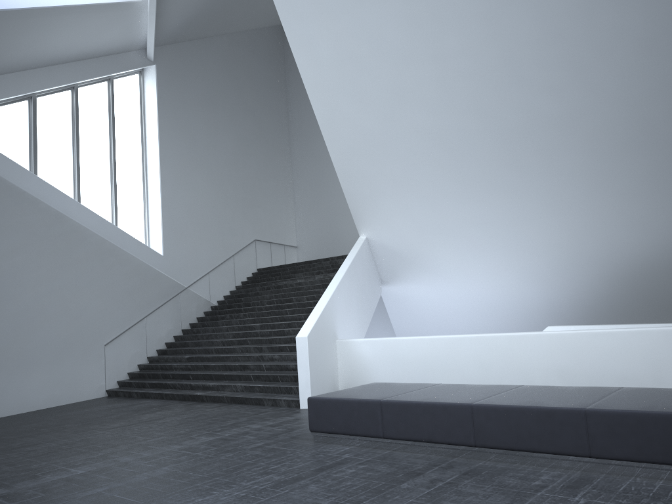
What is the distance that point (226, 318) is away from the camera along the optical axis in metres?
17.3

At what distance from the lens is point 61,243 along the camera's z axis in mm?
13811

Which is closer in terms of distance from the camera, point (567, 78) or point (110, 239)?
point (567, 78)

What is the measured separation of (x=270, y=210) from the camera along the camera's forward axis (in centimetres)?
2317

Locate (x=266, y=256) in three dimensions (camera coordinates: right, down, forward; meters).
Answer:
(-2.68, 0.19, 22.54)

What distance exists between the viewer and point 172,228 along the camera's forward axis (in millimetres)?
17570

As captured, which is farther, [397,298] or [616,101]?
[397,298]

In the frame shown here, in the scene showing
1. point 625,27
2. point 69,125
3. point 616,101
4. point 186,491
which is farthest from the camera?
point 69,125

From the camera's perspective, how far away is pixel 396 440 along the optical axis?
7.21 metres

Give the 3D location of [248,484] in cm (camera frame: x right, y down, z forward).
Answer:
(-86, 227, 568)

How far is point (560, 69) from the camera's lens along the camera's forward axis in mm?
9095

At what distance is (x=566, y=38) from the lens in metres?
8.65

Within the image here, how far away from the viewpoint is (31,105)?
1411 cm

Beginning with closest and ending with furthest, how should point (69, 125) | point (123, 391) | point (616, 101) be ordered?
1. point (616, 101)
2. point (123, 391)
3. point (69, 125)

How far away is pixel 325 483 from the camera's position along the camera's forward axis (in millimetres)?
5542

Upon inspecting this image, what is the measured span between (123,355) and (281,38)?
16424mm

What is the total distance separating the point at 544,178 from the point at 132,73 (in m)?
12.6

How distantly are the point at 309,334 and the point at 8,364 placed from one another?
6704 millimetres

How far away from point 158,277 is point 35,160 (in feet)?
15.0

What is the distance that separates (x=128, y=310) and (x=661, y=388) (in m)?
13.0

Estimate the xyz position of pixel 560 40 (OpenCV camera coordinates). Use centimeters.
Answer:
(336, -317, 873)

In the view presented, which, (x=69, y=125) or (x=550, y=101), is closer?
(x=550, y=101)

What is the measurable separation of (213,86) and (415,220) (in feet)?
33.3
